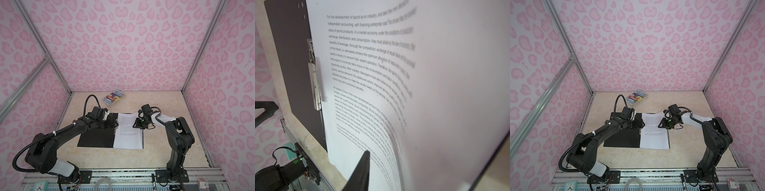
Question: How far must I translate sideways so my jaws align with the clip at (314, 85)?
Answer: Should be 11.8 cm left.

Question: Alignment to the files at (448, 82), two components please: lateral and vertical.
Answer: Go 4.4 cm right and 6.3 cm up.

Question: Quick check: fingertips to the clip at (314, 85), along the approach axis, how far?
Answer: 11.2 cm forward.

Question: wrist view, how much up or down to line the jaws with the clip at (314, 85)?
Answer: Moving 1.8 cm up aligns it.

